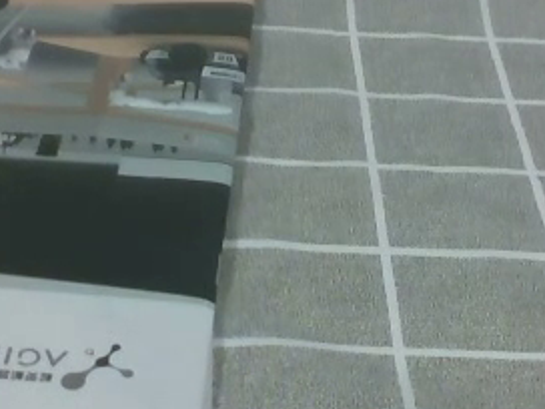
the spot at (309, 391) depth (from camera): 0.291 metres
direct distance the spot at (223, 35)–the spot at (451, 277): 0.133 metres
the spot at (223, 35) camera range: 0.415 metres
point-to-point distance the spot at (49, 143)–the spot at (309, 391): 0.121 metres
the spot at (451, 277) depth estimate: 0.328 metres
the spot at (337, 5) camera range: 0.443 metres
